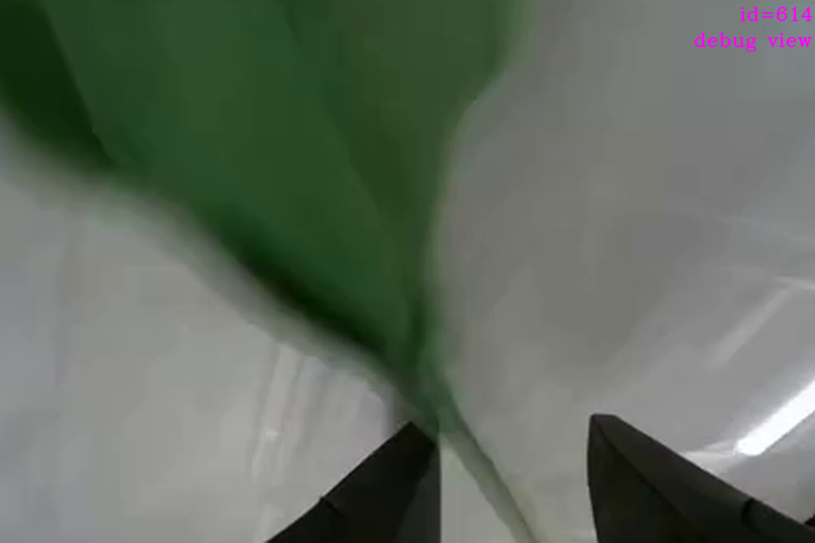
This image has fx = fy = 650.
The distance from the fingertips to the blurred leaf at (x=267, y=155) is 6.0 cm.
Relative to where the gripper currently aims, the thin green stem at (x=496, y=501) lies 0.0 cm left and 3.9 cm down.
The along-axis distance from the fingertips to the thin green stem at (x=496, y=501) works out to 4.0 cm.
